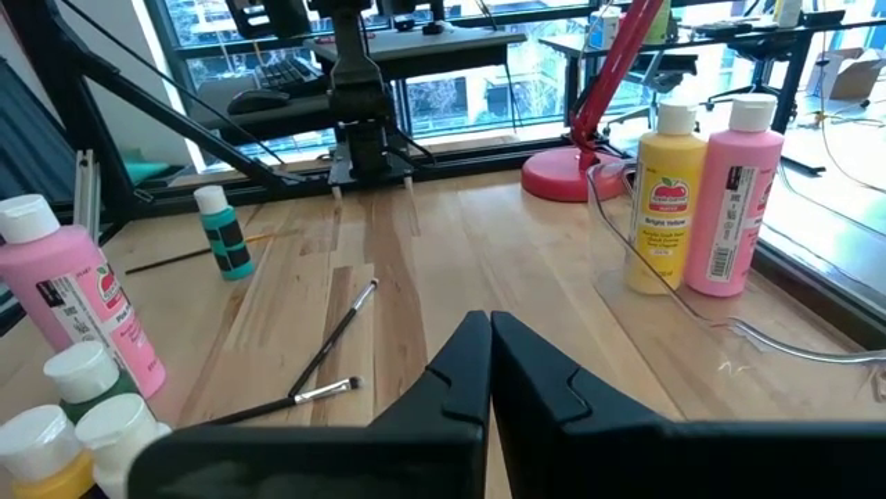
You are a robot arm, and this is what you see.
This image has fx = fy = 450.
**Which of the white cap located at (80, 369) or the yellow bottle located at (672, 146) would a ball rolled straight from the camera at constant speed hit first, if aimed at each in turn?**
The white cap.

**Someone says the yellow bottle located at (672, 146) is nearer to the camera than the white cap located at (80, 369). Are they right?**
No.

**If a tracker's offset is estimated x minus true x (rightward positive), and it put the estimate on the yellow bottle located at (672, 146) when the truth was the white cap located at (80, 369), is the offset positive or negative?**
Positive.

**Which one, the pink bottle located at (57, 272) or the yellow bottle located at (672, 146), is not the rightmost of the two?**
The pink bottle.

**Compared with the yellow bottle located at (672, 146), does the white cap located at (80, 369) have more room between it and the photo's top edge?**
Yes.

